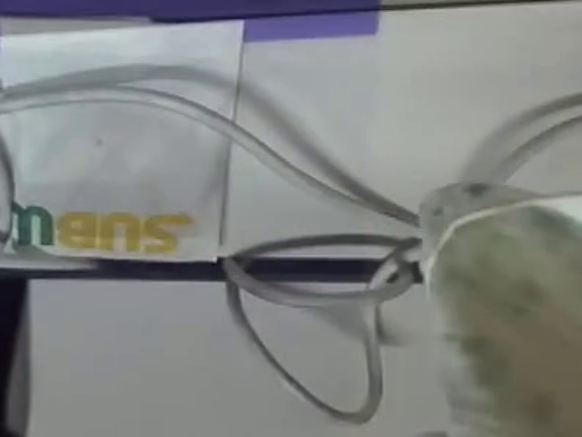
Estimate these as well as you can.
is the camera less than 1 m away from the surface at (81, 217)
=> yes
is the camera less than 1 m away from the surface at (140, 88)
=> yes
is the camera less than 0.3 m away from the surface at (135, 238)
=> no
is the camera less than 0.4 m away from the surface at (320, 270)
=> no
